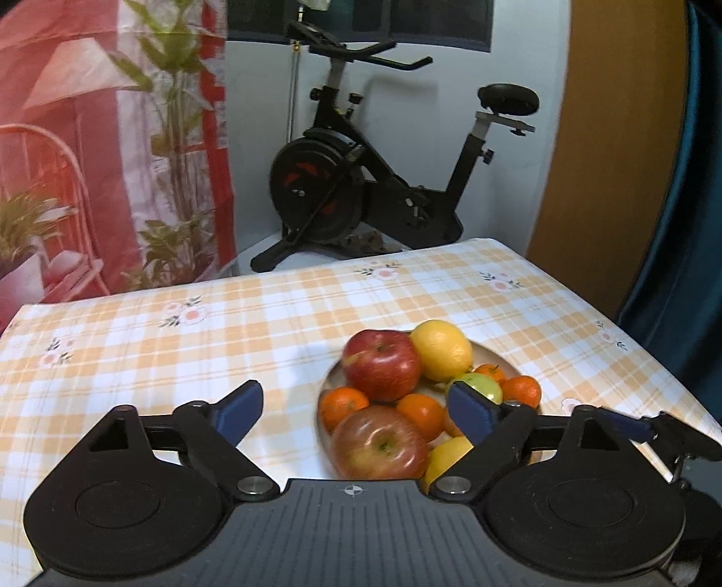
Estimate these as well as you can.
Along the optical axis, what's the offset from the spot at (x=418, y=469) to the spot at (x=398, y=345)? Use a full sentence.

With the spot at (x=418, y=469) set to zero depth, the spot at (x=398, y=345) sits at 7.4 centimeters.

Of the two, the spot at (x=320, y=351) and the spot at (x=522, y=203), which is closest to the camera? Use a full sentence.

In the depth comparison of the spot at (x=320, y=351) and the spot at (x=522, y=203), the closer one is the spot at (x=320, y=351).

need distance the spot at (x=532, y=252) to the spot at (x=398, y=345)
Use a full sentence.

The vector from the spot at (x=532, y=252) to the spot at (x=398, y=345) has a length of 68.2 centimeters.

